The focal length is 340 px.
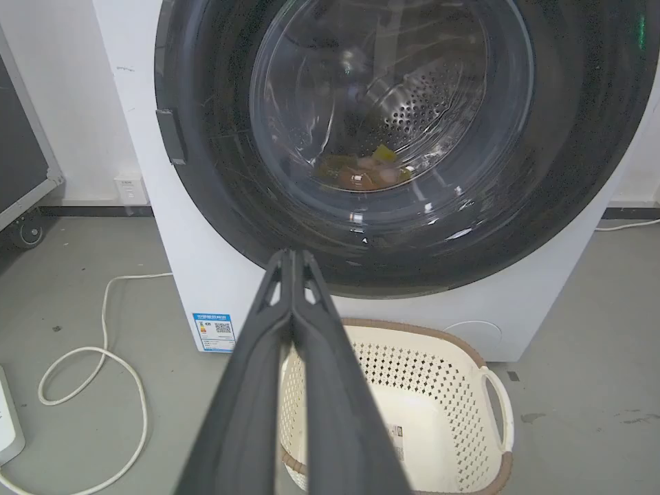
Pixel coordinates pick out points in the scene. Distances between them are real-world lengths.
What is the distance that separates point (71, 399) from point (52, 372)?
0.094m

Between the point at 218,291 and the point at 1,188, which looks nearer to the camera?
the point at 218,291

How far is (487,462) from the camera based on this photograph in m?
0.431

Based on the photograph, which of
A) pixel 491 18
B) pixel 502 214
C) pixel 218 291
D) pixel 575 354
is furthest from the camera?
pixel 575 354

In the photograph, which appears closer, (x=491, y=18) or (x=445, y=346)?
(x=491, y=18)

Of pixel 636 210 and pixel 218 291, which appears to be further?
pixel 636 210

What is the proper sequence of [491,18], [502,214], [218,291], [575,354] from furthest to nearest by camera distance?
[575,354], [218,291], [502,214], [491,18]

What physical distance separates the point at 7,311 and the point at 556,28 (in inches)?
46.18

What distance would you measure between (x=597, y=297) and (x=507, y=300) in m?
0.454

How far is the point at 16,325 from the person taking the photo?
0.722 meters

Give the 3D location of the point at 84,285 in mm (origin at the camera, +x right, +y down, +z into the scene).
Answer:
(-656, 104, 835)

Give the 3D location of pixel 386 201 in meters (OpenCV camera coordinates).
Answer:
(0.078, -0.064, 0.472)

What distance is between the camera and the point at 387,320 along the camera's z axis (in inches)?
22.79

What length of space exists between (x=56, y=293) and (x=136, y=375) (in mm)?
402

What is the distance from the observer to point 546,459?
1.807 ft

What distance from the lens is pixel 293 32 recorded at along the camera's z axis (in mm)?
346

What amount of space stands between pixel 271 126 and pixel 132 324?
60.2cm

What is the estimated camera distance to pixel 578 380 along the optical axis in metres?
0.661

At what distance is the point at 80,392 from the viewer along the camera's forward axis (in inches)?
23.61

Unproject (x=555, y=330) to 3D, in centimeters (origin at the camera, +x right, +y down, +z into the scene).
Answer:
(48.2, 17.8, 75.7)

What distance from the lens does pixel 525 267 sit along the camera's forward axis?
1.675 ft

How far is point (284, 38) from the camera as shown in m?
0.348

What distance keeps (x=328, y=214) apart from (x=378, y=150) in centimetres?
10.9
